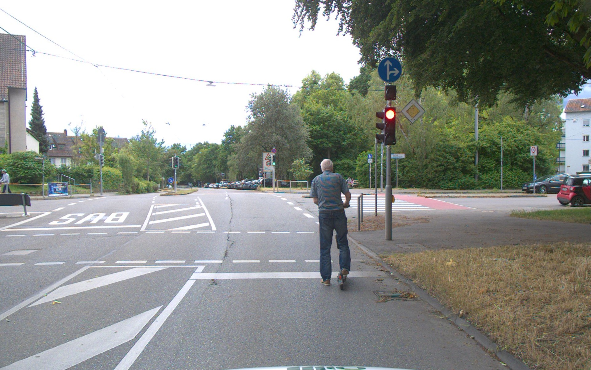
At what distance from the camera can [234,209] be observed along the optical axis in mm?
21839

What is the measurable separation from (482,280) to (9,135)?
4722 centimetres

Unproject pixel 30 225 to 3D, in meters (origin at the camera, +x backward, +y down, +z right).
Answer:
(-16.08, 1.34, -8.74)

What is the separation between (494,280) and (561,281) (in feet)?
2.43

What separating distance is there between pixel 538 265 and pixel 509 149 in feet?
128

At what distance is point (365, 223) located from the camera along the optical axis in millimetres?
16667

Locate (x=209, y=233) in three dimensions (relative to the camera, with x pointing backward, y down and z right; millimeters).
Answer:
(-13814, 1355, -2525)

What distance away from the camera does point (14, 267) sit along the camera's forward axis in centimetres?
860

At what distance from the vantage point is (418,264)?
25.6ft

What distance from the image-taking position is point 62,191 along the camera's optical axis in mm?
34211

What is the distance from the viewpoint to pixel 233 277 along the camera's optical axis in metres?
7.89

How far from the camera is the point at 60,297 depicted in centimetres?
643

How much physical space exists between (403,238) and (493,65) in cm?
704

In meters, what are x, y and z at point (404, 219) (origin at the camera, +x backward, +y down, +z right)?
(-17.95, 1.27, 3.75)

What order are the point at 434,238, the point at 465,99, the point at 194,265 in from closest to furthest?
the point at 194,265
the point at 434,238
the point at 465,99

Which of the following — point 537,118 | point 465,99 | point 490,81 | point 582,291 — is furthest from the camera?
point 537,118

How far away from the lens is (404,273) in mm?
7846

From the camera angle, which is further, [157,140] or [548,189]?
[157,140]

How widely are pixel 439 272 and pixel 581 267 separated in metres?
1.80

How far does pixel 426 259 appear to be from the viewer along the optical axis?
7988mm

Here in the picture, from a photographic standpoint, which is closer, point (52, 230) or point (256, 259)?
point (256, 259)

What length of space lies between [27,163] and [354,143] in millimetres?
38138

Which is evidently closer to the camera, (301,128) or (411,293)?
(411,293)
